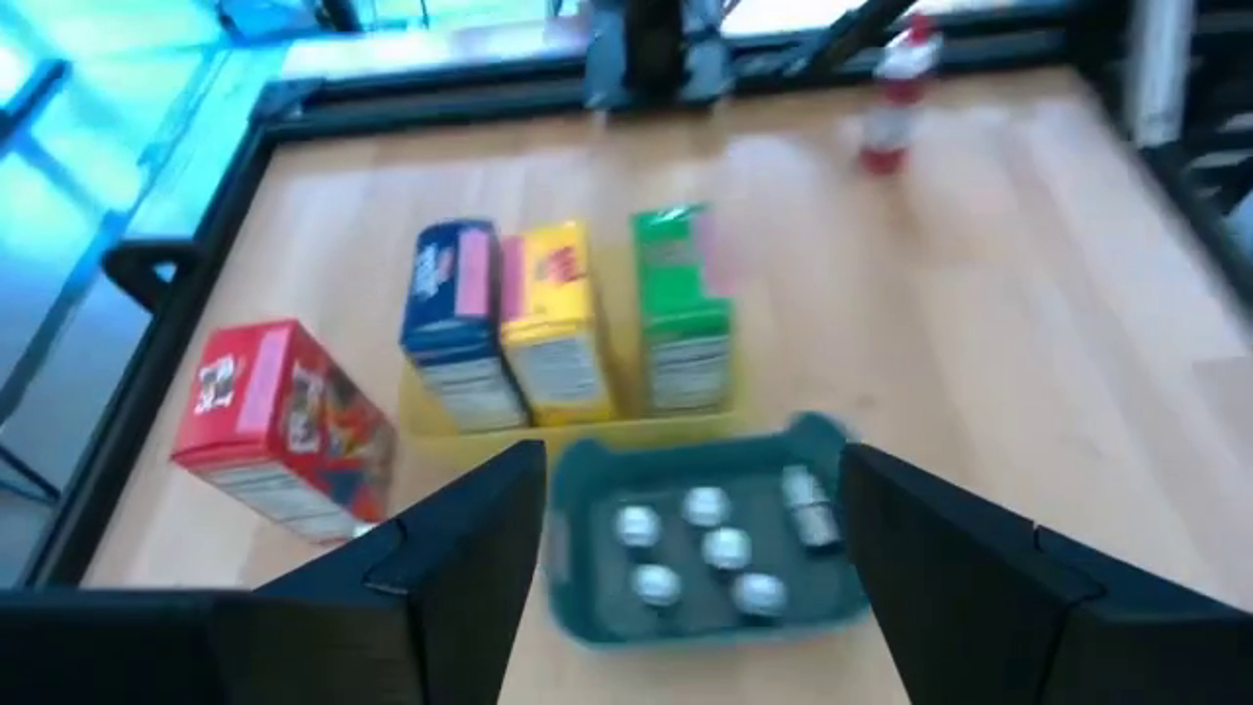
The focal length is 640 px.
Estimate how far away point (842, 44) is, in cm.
52.2
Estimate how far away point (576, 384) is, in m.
0.313
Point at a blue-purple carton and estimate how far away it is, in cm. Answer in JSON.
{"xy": [451, 322], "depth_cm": 28.7}
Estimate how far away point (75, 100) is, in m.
2.347
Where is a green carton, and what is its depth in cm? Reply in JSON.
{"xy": [682, 312], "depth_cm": 28.3}
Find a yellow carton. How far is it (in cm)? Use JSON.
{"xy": [553, 322], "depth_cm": 28.4}
